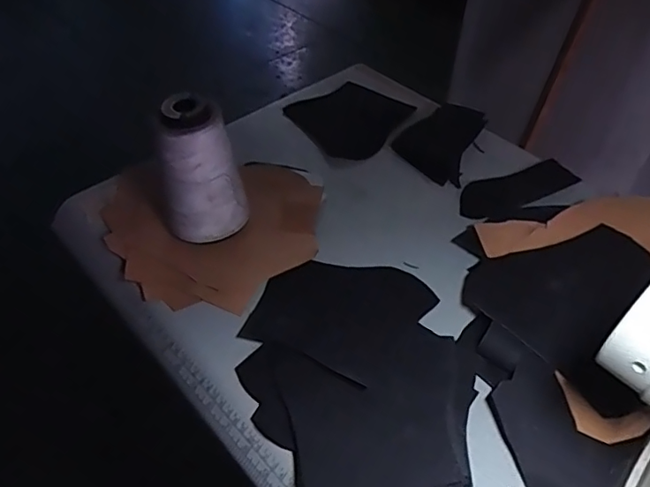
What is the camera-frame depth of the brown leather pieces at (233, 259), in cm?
56.0
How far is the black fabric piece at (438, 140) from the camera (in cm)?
67.4
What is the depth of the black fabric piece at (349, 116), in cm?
72.2
